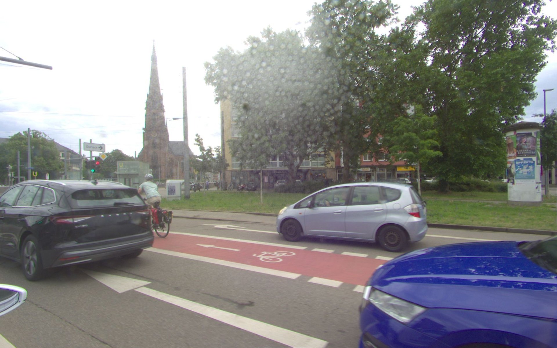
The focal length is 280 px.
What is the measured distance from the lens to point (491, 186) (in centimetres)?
2931

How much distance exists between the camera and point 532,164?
14397mm

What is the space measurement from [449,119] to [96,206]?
2715cm

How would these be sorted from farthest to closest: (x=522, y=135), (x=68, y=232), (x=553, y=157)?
1. (x=553, y=157)
2. (x=522, y=135)
3. (x=68, y=232)

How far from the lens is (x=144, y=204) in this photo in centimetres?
521

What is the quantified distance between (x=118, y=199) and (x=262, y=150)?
13.0m

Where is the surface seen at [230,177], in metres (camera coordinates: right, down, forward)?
(-8.62, -0.37, 50.68)

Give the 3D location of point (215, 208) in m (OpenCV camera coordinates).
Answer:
(-3.65, 1.62, 16.49)

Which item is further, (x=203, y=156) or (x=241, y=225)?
(x=203, y=156)

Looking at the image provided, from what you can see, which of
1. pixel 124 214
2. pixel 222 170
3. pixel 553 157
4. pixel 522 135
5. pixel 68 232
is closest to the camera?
pixel 68 232

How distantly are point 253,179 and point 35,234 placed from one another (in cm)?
4619

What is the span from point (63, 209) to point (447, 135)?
29142 millimetres

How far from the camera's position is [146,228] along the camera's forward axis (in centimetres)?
524

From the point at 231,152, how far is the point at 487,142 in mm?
30455

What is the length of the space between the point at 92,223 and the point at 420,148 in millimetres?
13180

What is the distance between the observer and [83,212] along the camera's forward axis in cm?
437

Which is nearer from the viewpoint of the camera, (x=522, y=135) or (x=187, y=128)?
(x=522, y=135)

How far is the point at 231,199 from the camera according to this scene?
23.6m

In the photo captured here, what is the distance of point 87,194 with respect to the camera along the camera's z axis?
5.40 metres

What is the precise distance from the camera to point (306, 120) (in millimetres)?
27723

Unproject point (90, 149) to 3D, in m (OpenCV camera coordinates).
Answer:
(-12.45, -1.86, 18.77)

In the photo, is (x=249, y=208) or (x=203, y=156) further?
(x=203, y=156)

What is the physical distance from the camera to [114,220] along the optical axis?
470cm
